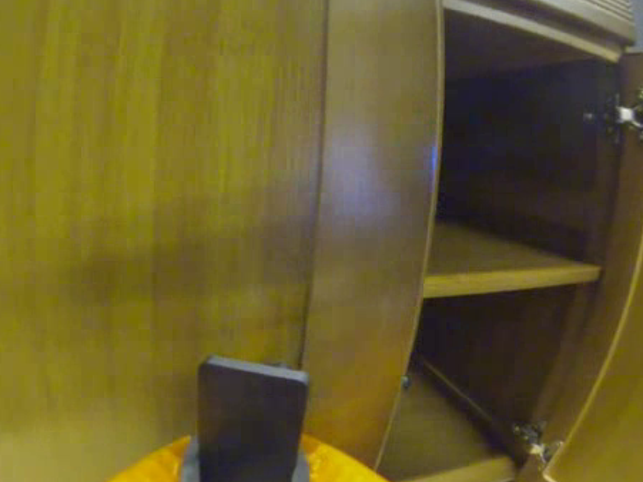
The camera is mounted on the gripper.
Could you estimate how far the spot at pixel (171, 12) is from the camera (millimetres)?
Approximately 95 mm.
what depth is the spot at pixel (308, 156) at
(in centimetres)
Its depth is about 10.2 cm.
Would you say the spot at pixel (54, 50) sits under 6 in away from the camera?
Yes
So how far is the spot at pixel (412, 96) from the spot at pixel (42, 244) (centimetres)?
It comes to 10.8 cm.
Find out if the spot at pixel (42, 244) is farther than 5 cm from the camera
Yes
